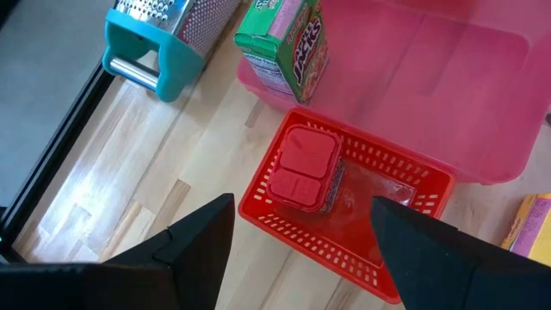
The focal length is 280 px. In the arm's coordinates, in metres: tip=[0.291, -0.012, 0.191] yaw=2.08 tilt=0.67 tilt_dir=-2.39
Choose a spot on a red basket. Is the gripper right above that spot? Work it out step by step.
Red basket: at (331, 237)
Where the gripper would land: (323, 229)
Offset right in the picture: about 0.008 m
Offset up in the picture: about -0.008 m
Picture right, in the arm's axes = (cos(yaw), sin(yaw)) = (cos(2.08), sin(2.08)) = (-0.487, 0.873)
Picture up, in the arm's axes = (-sin(yaw), cos(yaw)) = (-0.873, -0.487)
Move = offset right * picture right + offset up * picture up = 0.008 * (-0.487, 0.873) + (-0.008) * (-0.873, -0.487) = (0.003, 0.011) m
New position = tip + move = (0.291, -0.012) + (0.003, 0.011) = (0.294, -0.001) m
Distance to move = sqrt(0.003^2 + 0.011^2) = 0.011 m
Lined up (within 0.02 m)? 0.011 < 0.02, so yes
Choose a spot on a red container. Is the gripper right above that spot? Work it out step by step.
Red container: at (305, 167)
Where the gripper would land: (323, 229)
Offset right in the picture: about -0.008 m
Offset up in the picture: about 0.043 m
Picture right, in the arm's axes = (cos(yaw), sin(yaw)) = (cos(2.08), sin(2.08)) = (-0.487, 0.873)
Picture up, in the arm's axes = (-sin(yaw), cos(yaw)) = (-0.873, -0.487)
Move = offset right * picture right + offset up * picture up = -0.008 * (-0.487, 0.873) + 0.043 * (-0.873, -0.487) = (-0.034, -0.028) m
New position = tip + move = (0.291, -0.012) + (-0.034, -0.028) = (0.257, -0.040) m
Distance to move = sqrt((-0.034)^2 + (-0.028)^2) = 0.044 m
Lined up (within 0.02 m)? 0.044 >= 0.02, so no
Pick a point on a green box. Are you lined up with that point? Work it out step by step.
Green box: at (280, 35)
Where the gripper would land: (323, 229)
Offset right in the picture: about -0.020 m
Offset up in the picture: about 0.136 m
Picture right, in the arm's axes = (cos(yaw), sin(yaw)) = (cos(2.08), sin(2.08)) = (-0.487, 0.873)
Picture up, in the arm's axes = (-sin(yaw), cos(yaw)) = (-0.873, -0.487)
Move = offset right * picture right + offset up * picture up = -0.020 * (-0.487, 0.873) + 0.136 * (-0.873, -0.487) = (-0.109, -0.084) m
New position = tip + move = (0.291, -0.012) + (-0.109, -0.084) = (0.182, -0.096) m
Distance to move = sqrt((-0.109)^2 + (-0.084)^2) = 0.138 m
Lined up (within 0.02 m)? 0.138 >= 0.02, so no
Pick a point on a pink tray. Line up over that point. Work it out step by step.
Pink tray: at (436, 77)
Where the gripper would land: (323, 229)
Offset right in the picture: about 0.127 m
Offset up in the picture: about 0.152 m
Picture right, in the arm's axes = (cos(yaw), sin(yaw)) = (cos(2.08), sin(2.08)) = (-0.487, 0.873)
Picture up, in the arm's axes = (-sin(yaw), cos(yaw)) = (-0.873, -0.487)
Move = offset right * picture right + offset up * picture up = 0.127 * (-0.487, 0.873) + 0.152 * (-0.873, -0.487) = (-0.195, 0.037) m
New position = tip + move = (0.291, -0.012) + (-0.195, 0.037) = (0.096, 0.025) m
Distance to move = sqrt((-0.195)^2 + 0.037^2) = 0.198 m
Lined up before moving (within 0.02 m)? 0.198 >= 0.02, so no
